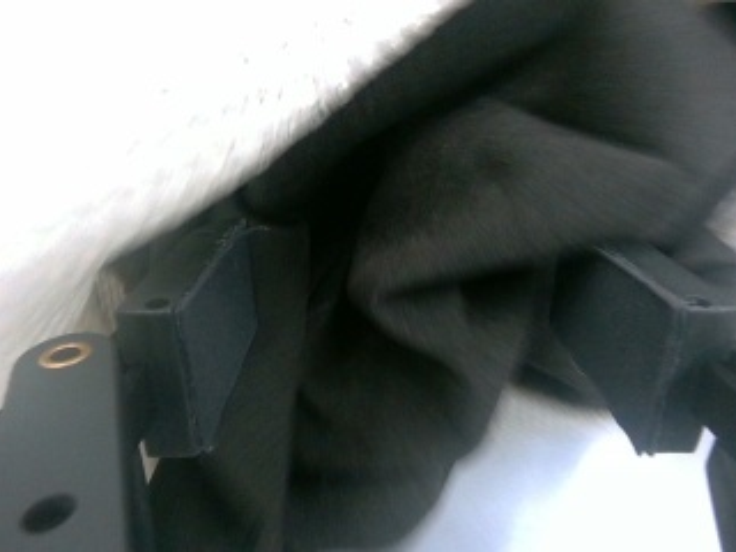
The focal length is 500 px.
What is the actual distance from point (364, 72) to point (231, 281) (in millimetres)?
47

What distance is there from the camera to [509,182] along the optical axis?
9.1cm

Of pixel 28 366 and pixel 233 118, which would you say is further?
pixel 233 118

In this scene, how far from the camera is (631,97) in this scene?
0.09 metres

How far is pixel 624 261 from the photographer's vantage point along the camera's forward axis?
0.09 m

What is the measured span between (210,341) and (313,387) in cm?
3.3

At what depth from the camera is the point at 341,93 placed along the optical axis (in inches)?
3.75

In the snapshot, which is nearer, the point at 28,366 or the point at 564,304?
the point at 28,366

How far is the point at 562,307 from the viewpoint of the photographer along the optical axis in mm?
107

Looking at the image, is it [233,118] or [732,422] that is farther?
[233,118]

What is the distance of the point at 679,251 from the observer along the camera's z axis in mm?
96

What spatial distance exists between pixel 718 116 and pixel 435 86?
0.05 meters

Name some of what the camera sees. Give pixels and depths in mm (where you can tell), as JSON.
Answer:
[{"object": "black garment", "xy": [463, 231], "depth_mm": 91}, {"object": "mesh bag", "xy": [497, 198]}]

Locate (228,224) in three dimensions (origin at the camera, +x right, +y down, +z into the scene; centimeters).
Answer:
(-3.0, -1.1, 10.7)

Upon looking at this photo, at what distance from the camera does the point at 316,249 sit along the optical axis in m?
0.12

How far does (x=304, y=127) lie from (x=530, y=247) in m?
0.05

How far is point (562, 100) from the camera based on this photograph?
0.314 ft

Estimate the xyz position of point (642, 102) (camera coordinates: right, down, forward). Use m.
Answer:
(0.050, -0.031, 0.089)
